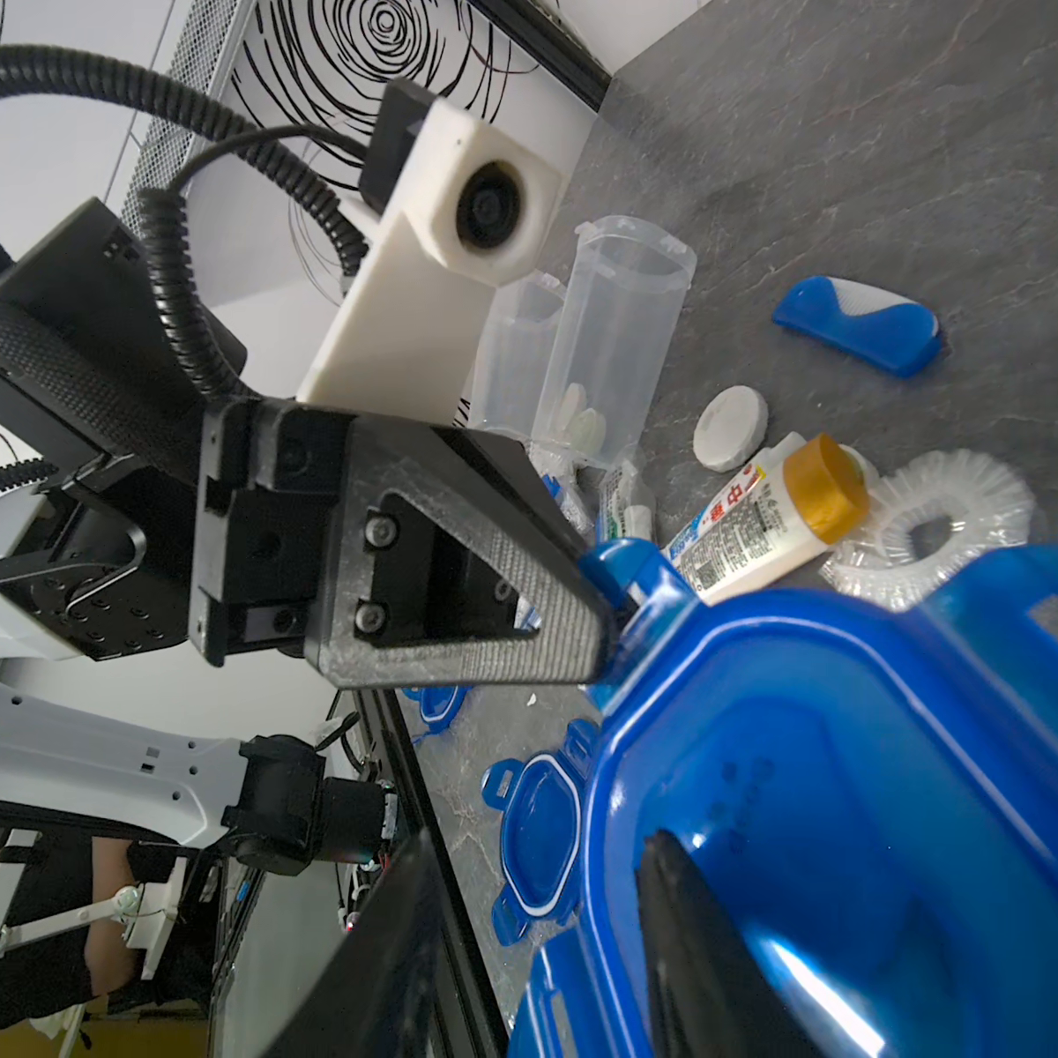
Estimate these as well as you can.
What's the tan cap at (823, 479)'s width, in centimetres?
Approx. 2.8 centimetres.
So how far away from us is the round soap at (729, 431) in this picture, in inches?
Approx. 12.8 inches.
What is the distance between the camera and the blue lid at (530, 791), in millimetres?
Approx. 379 millimetres.
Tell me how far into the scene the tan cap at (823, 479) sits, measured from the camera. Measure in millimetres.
Approx. 235 millimetres.
